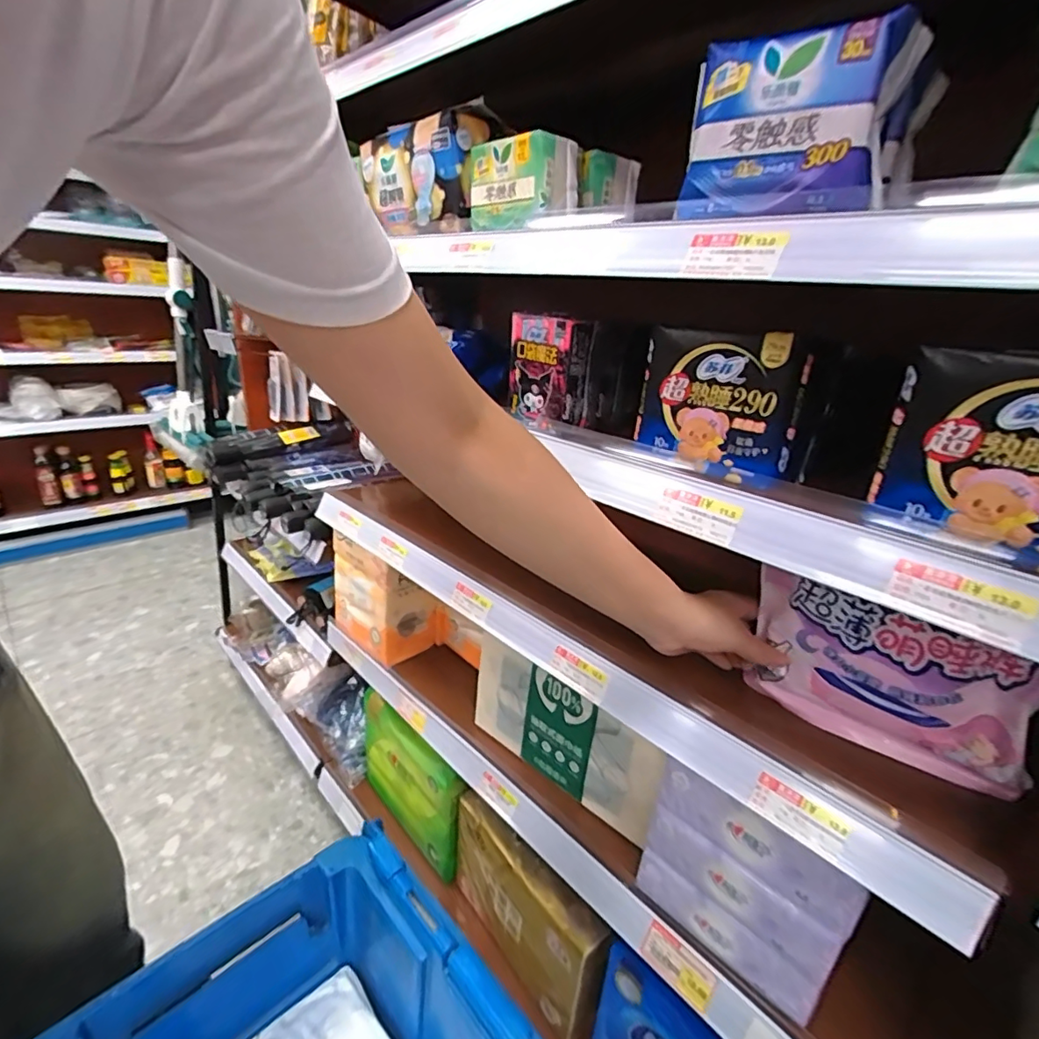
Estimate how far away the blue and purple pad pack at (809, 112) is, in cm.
35.8
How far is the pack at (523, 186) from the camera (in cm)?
50.0
